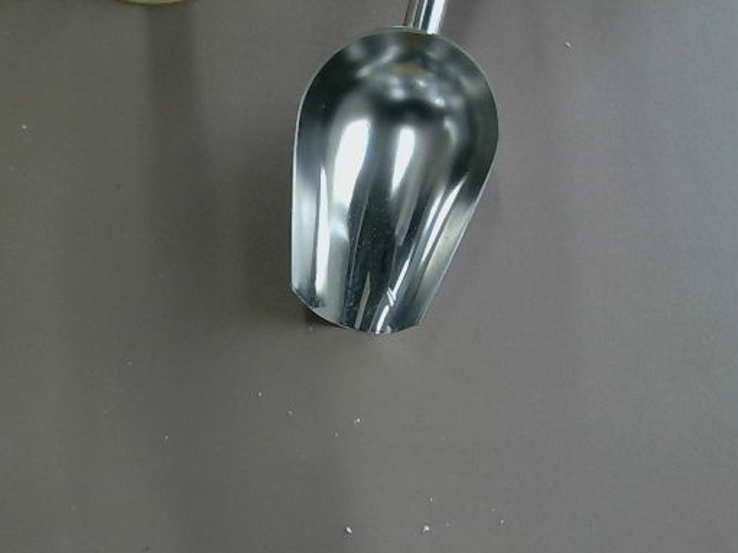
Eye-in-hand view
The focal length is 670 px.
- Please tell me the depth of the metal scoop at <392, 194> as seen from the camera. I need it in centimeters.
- Roughly 33.2 centimeters from the viewpoint.
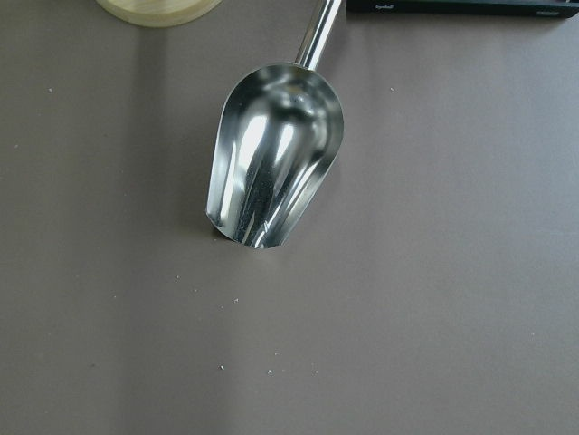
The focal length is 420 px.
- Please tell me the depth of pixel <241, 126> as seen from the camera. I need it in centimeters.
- Roughly 33.2 centimeters from the viewpoint.
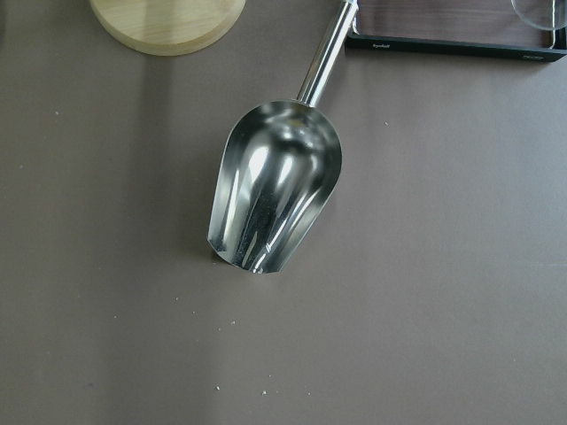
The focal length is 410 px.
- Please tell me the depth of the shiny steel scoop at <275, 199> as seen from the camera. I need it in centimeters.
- Roughly 34.6 centimeters from the viewpoint.
